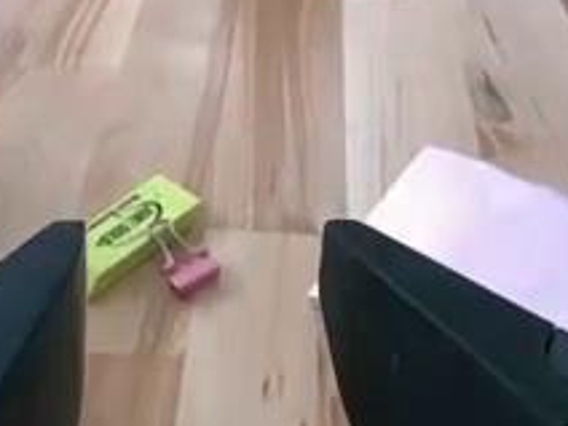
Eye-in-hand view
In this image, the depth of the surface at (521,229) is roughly 27 cm.
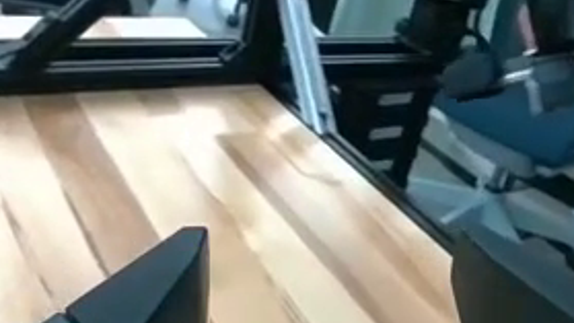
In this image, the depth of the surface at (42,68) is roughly 54 cm.
